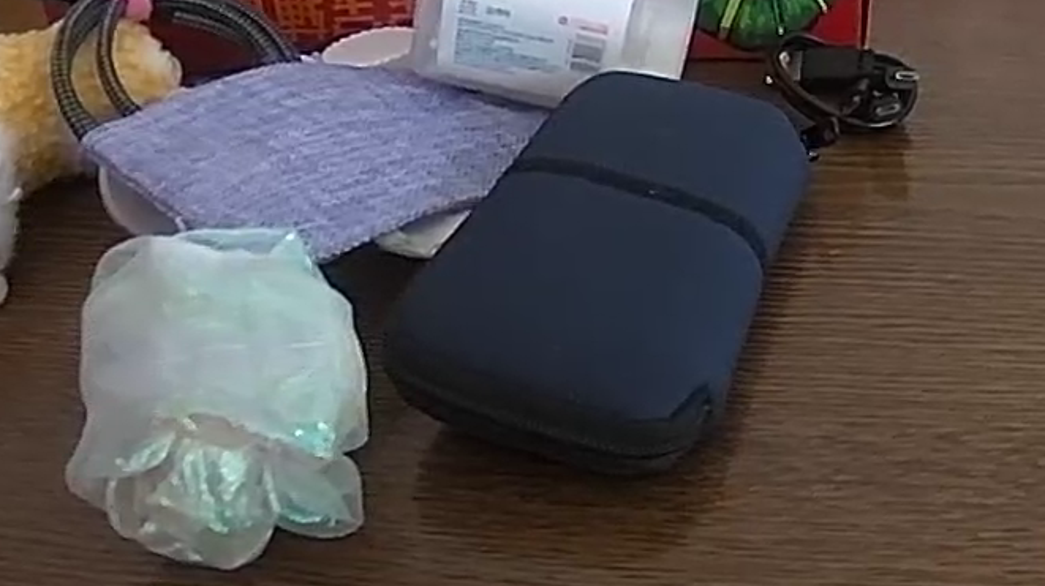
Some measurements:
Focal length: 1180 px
To grasp the navy case, the gripper must open about 7 centimetres.
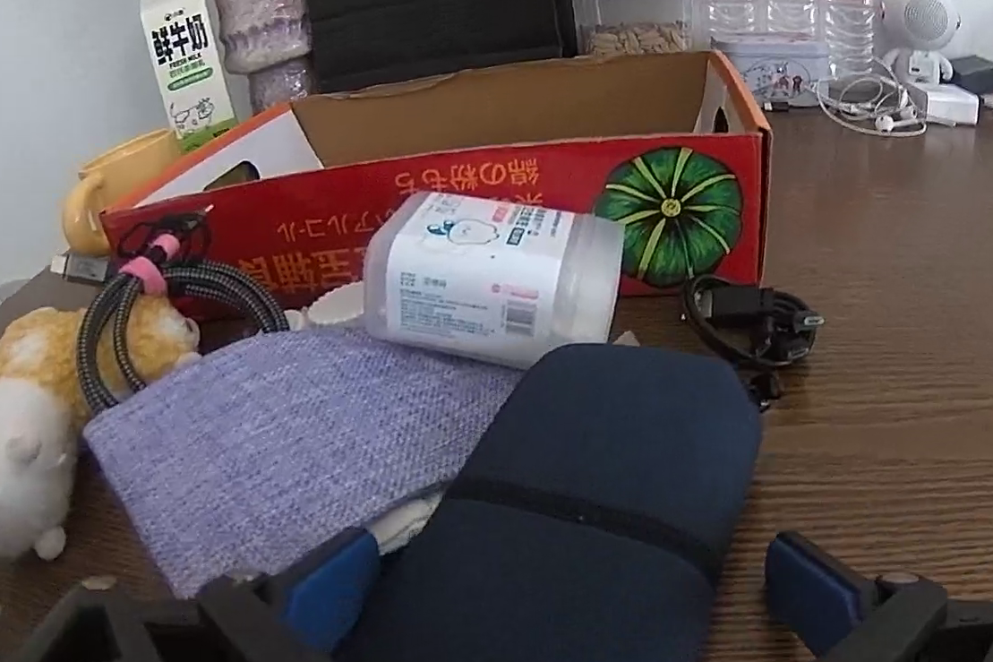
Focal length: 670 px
To grasp the white plastic jar, the gripper must open about 8 centimetres.
